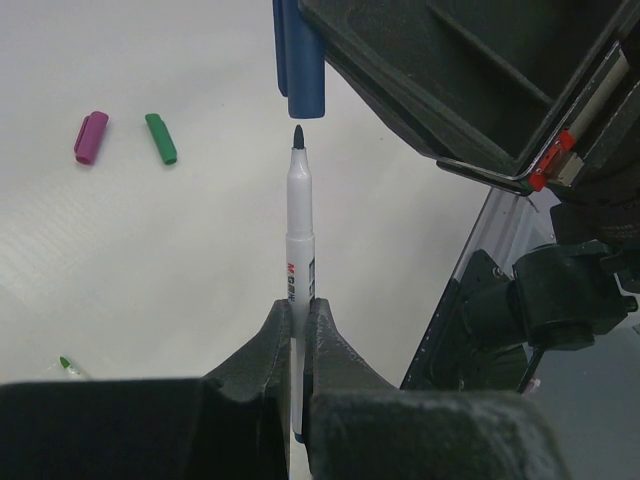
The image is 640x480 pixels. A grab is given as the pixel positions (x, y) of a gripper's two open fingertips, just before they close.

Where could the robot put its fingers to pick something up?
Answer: [[138, 143], [181, 138]]

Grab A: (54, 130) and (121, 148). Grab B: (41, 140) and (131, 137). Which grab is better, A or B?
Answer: A

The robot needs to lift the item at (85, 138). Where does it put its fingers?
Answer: [[61, 129], [115, 147]]

